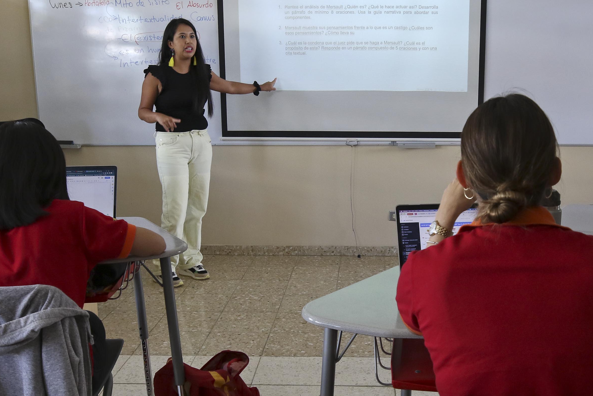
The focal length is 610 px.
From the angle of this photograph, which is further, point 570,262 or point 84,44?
point 84,44

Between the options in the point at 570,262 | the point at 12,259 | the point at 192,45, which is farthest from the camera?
the point at 192,45

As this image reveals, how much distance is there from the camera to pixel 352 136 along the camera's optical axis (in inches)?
164

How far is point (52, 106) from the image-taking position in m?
4.29

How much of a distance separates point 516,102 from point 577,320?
0.38 m

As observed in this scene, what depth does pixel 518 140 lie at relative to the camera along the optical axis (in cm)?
104

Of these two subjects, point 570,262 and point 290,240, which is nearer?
point 570,262

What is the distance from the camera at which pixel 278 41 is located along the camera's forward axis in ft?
13.4

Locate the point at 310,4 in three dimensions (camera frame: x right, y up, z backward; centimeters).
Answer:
(9, 127, -402)

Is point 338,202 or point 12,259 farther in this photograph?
point 338,202

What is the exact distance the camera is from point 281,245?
438 centimetres

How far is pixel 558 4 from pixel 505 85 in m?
0.60

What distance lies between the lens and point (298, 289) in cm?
370

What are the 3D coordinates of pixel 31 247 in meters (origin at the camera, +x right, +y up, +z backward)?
(-0.67, -0.12, -1.59)

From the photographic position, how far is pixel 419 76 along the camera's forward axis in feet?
13.2

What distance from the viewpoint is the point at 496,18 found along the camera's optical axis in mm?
3913

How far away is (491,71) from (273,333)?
225 centimetres

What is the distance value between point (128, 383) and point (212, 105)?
2.03m

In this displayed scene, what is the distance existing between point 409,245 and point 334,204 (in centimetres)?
263

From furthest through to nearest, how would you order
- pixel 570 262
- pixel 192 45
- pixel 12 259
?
pixel 192 45 > pixel 12 259 > pixel 570 262

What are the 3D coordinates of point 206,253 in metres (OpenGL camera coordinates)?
(-0.64, -0.39, -4.44)

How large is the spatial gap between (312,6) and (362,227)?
1.53 meters

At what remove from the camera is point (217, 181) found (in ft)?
14.2
